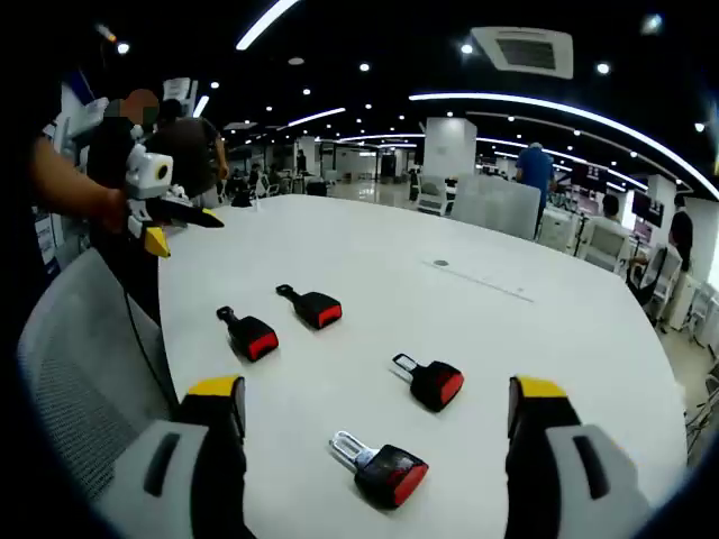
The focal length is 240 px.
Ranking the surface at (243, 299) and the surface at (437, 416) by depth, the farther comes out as the surface at (243, 299).
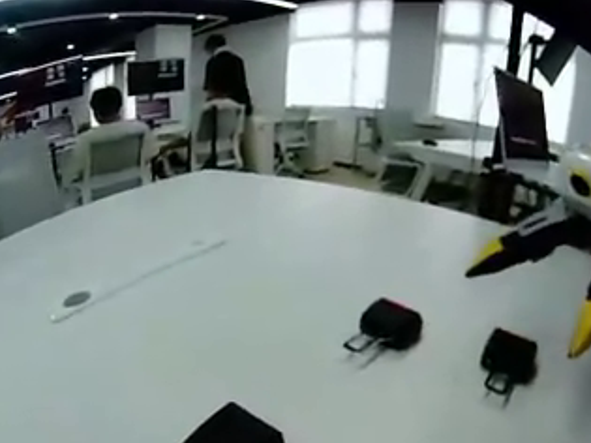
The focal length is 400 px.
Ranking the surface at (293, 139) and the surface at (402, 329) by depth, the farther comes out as the surface at (293, 139).
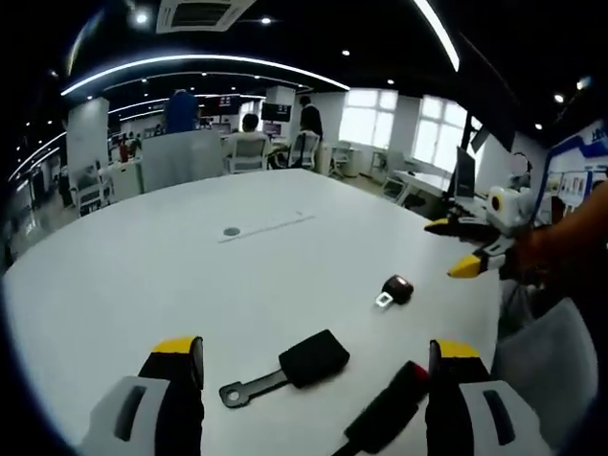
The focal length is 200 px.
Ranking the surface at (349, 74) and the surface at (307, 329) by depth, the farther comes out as the surface at (349, 74).
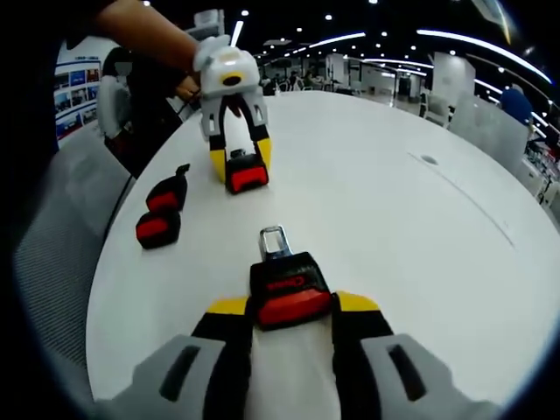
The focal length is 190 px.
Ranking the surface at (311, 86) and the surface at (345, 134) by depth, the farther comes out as the surface at (311, 86).
